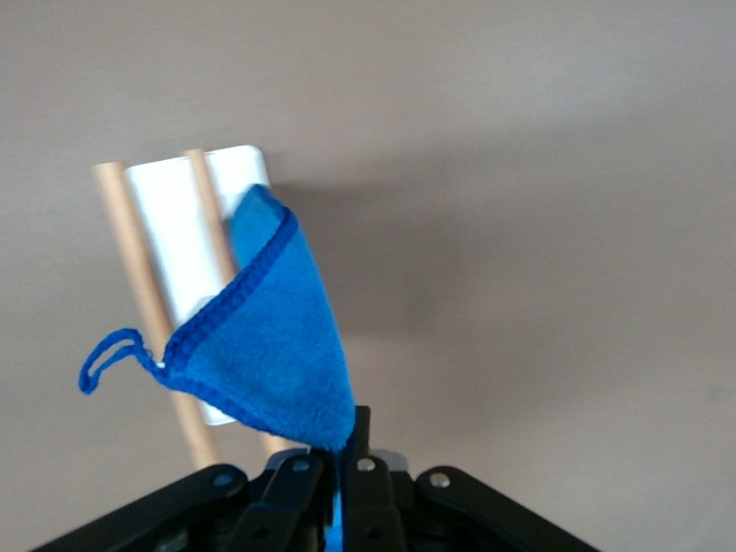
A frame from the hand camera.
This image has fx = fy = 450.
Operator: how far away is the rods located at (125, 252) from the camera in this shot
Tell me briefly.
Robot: The camera is separated from the rods located at (125, 252) by 36.5cm.
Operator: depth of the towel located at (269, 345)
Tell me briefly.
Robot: Seen from the camera, the towel located at (269, 345) lies at a depth of 14.5cm.
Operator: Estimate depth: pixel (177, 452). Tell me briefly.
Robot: In this image, the depth of pixel (177, 452) is roughly 41.5cm.
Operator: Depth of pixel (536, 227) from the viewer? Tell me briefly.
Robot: The camera sees pixel (536, 227) at a depth of 42.5cm.
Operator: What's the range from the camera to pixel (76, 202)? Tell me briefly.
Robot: The distance from the camera to pixel (76, 202) is 35.3cm.
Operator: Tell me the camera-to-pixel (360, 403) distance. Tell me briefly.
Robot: The depth of pixel (360, 403) is 43.6cm.
